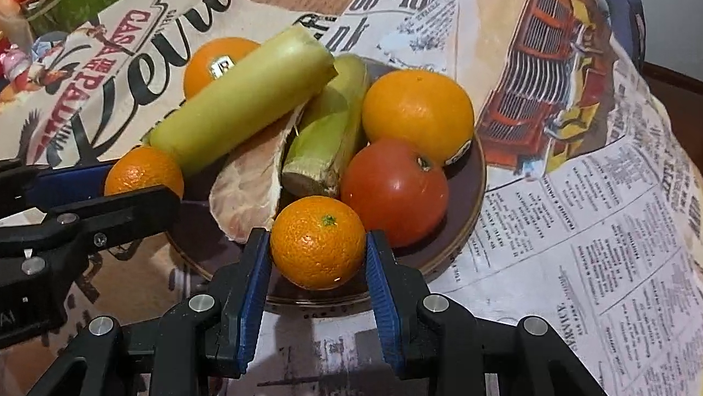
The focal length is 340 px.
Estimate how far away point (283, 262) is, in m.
0.108
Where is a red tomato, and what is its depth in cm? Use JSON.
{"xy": [399, 193], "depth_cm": 13.2}
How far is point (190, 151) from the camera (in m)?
0.161
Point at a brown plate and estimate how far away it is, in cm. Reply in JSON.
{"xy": [195, 236], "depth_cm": 15.8}
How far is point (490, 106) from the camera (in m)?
0.215
